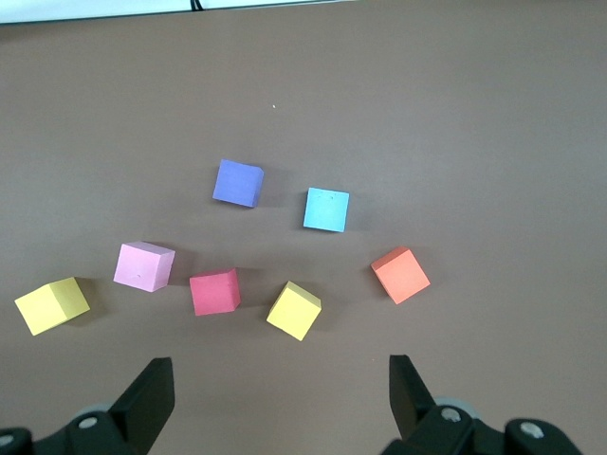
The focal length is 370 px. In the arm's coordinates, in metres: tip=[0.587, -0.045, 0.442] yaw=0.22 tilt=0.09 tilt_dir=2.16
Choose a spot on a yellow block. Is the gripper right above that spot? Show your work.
Yellow block: at (296, 308)
Where the gripper would land: (306, 257)
Gap right in the picture ~ -0.015 m
Gap up in the picture ~ -0.071 m
Picture right, in the arm's axes = (cos(yaw), sin(yaw)) = (cos(0.22), sin(0.22)) = (0.976, 0.218)
Picture up, in the arm's axes = (-sin(yaw), cos(yaw)) = (-0.218, 0.976)
Move = gap right * picture right + gap up * picture up = -0.015 * (0.976, 0.218) + (-0.071) * (-0.218, 0.976) = (0.001, -0.073) m
New position = tip + move = (0.587, -0.045) + (0.001, -0.073) = (0.588, -0.118) m
Distance to move = sqrt(0.001**2 + (-0.073)**2) = 0.073 m
Lined up (within 0.02 m)? 0.073 >= 0.02, so no
